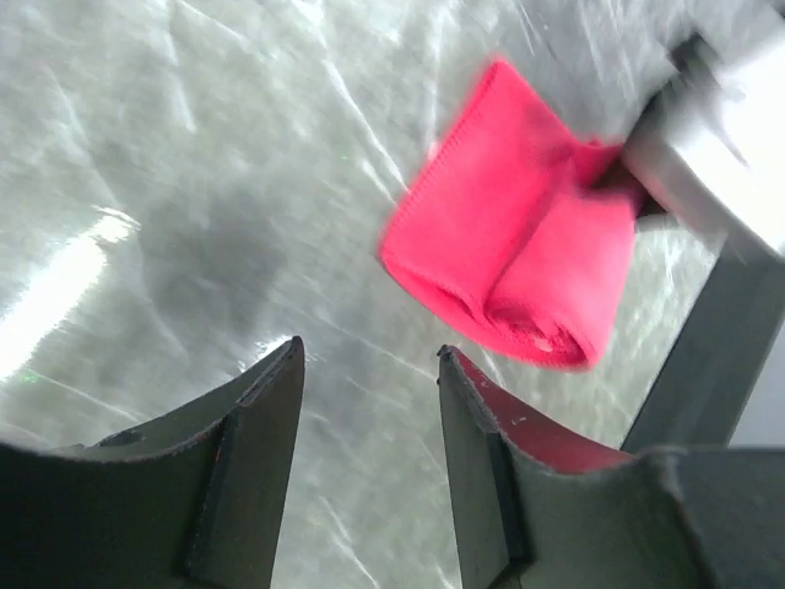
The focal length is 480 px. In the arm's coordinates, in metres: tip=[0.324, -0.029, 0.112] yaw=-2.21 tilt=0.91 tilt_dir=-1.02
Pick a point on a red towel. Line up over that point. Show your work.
Red towel: pixel (503, 239)
Going straight down, the gripper lands at: (290, 320)
Gap right in the image ≈ 0.126 m
Gap up in the image ≈ 0.045 m
Image right, in the arm's axes = (cos(yaw), sin(yaw)) = (cos(-2.21), sin(-2.21)) = (-0.597, -0.803)
Image up, in the arm's axes = (-sin(yaw), cos(yaw)) = (0.803, -0.597)
Move = gap right × image right + gap up × image up = 0.126 × (-0.597, -0.803) + 0.045 × (0.803, -0.597) = (-0.039, -0.128) m
Goal = tip + move = (0.324, -0.029) + (-0.039, -0.128) = (0.285, -0.157) m
Distance to move = √((-0.039)² + (-0.128)²) = 0.134 m
Already lined up (within 0.02 m)? 0.134 ≥ 0.02, so no
